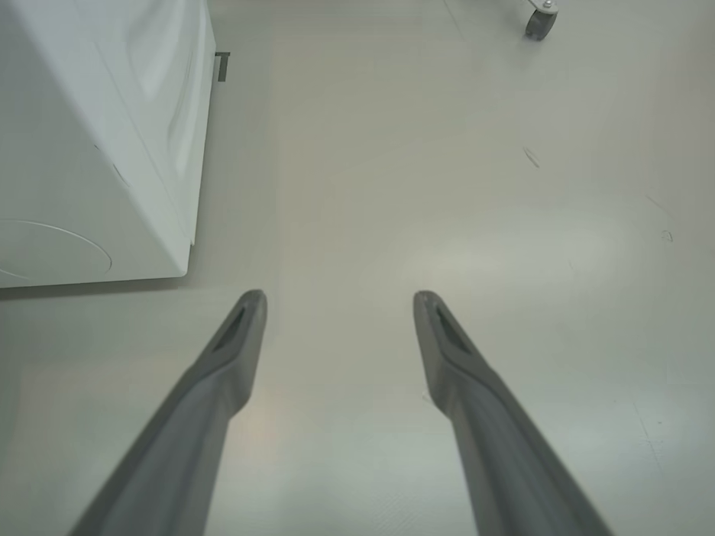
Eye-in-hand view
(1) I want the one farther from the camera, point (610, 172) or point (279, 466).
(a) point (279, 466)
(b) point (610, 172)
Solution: (b)
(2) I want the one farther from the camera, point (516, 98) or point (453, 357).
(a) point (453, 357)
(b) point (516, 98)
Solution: (b)
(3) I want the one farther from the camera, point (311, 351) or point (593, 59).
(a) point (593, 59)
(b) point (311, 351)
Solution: (a)
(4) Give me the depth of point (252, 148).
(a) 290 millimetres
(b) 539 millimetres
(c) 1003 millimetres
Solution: (b)
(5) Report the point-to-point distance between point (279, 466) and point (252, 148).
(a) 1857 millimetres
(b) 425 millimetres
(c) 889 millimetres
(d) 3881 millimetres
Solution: (b)
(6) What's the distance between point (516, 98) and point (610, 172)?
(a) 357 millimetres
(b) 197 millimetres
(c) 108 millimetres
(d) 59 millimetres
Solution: (b)
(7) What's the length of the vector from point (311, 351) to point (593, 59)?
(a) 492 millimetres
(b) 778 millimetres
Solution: (b)
